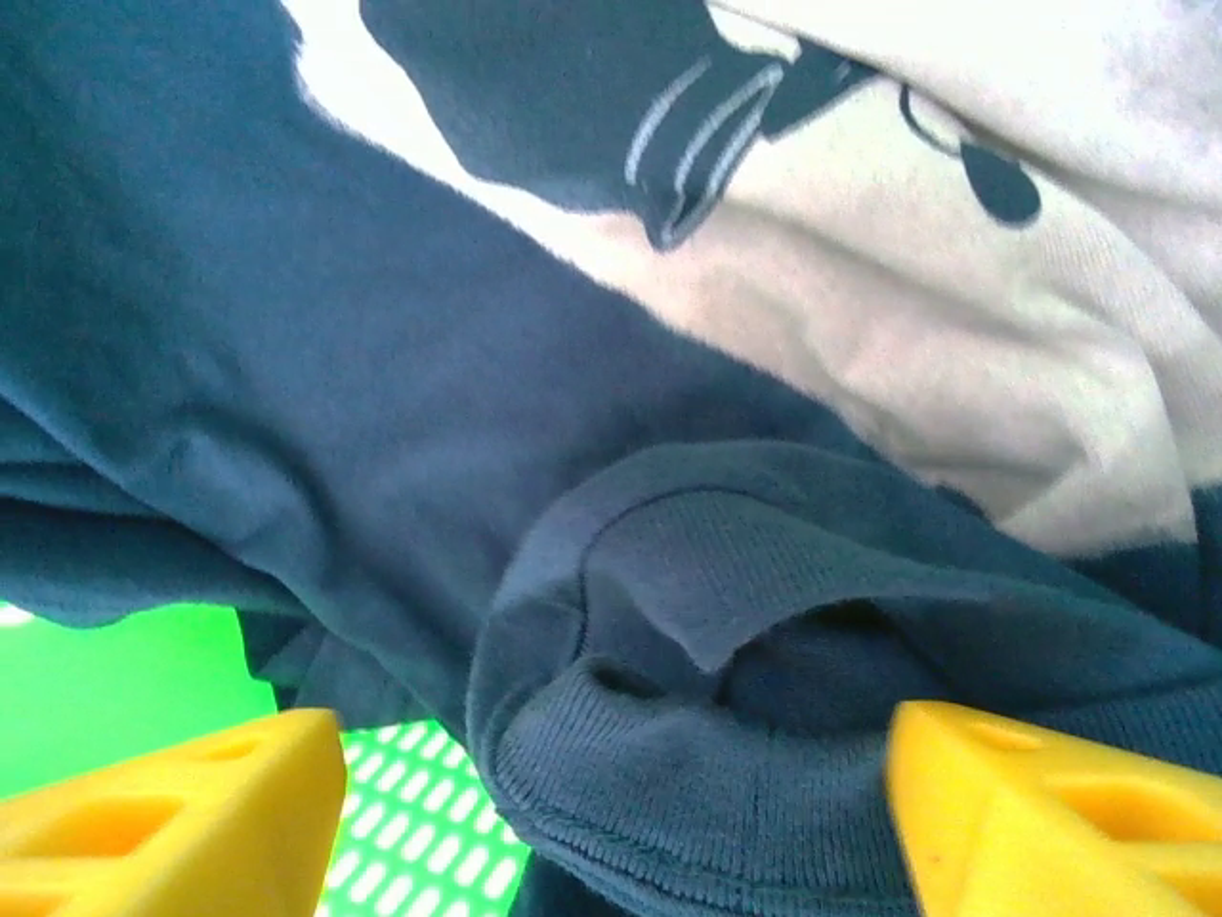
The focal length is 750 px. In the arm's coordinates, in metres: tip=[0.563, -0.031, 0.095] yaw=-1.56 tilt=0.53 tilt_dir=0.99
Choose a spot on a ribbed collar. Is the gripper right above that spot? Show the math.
Ribbed collar: pixel (764, 763)
Spot straight below the gripper: (614, 744)
Offset right in the image ≈ 0.017 m
Offset up in the image ≈ -0.002 m
Image right, in the arm's axes = (cos(yaw), sin(yaw)) = (cos(-1.56), sin(-1.56)) = (0.011, -1.000)
Image up, in the arm's axes = (-sin(yaw), cos(yaw)) = (1.000, 0.011)
Move = offset right × image right + offset up × image up = 0.017 × (0.011, -1.000) + (-0.002) × (1.000, 0.011) = (-0.002, -0.017) m
New position = tip + move = (0.563, -0.031) + (-0.002, -0.017) = (0.561, -0.048) m
Length of the move = √((-0.002)² + (-0.017)²) = 0.017 m
Lined up (within 0.02 m)? 0.017 < 0.02, so yes
